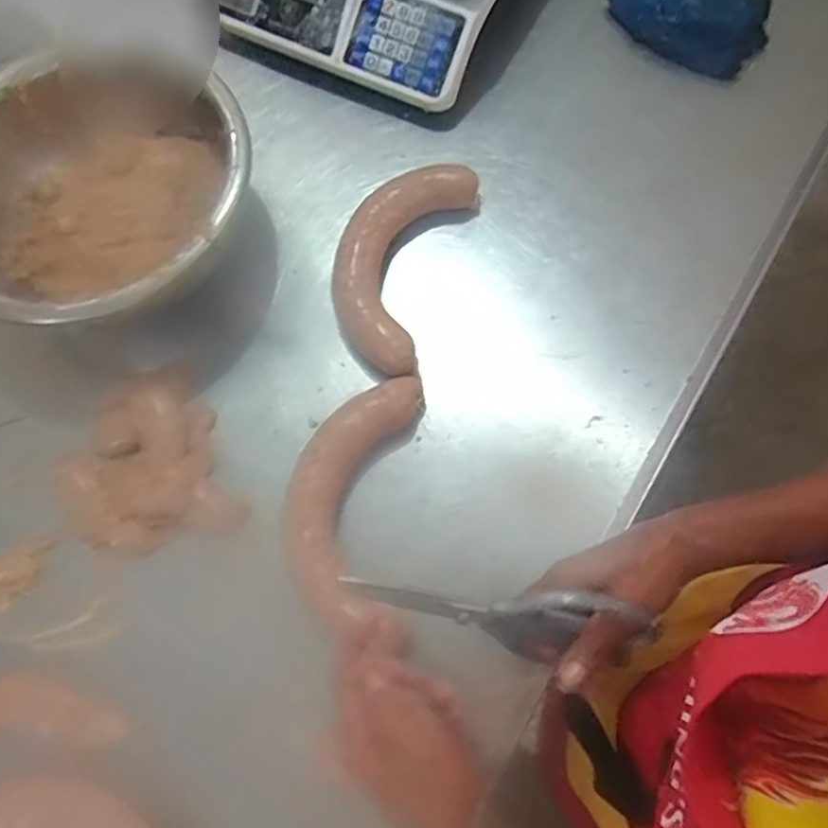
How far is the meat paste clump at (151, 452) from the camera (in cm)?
57.9
